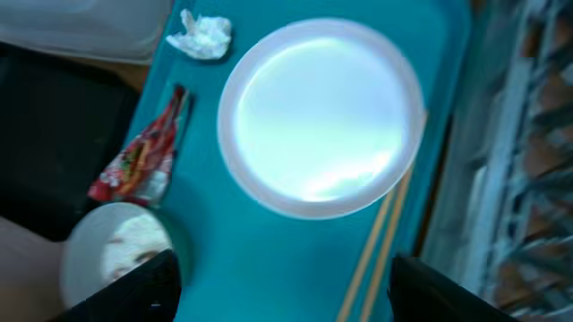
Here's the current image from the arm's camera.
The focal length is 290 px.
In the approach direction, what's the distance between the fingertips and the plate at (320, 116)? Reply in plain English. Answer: To be level with the plate, the gripper must still advance 20.4 cm.
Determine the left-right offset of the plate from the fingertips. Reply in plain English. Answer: The lateral shift required before the jaws line up with the plate is 3.4 cm to the right.
